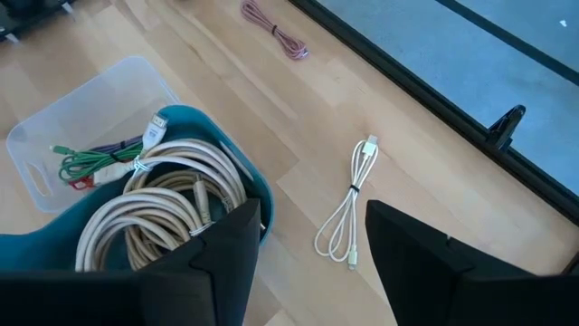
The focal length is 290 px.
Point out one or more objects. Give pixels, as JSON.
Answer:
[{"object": "small white USB cable", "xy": [348, 208]}, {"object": "pinkish cable", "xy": [275, 33]}]

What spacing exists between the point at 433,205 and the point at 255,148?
25.4cm

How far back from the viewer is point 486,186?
1.274 ft

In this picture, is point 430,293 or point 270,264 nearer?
point 430,293

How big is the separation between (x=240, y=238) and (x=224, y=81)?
0.43 metres

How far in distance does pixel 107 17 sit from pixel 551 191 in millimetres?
752

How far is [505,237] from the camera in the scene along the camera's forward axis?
364 millimetres

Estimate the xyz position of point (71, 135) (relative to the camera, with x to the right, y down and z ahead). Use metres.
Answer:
(-0.334, -0.041, 0.448)

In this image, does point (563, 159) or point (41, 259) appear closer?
point (41, 259)

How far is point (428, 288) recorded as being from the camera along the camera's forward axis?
0.07 meters

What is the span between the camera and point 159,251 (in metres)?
0.35

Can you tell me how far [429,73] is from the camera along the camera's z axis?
1442mm

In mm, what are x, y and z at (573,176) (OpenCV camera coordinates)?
(1185, 59, 1212)

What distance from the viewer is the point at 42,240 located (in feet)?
1.05

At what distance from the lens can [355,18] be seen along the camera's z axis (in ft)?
5.27

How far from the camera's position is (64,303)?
34 mm

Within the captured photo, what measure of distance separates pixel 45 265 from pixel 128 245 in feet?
0.31

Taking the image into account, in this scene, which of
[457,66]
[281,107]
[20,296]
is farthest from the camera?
[457,66]
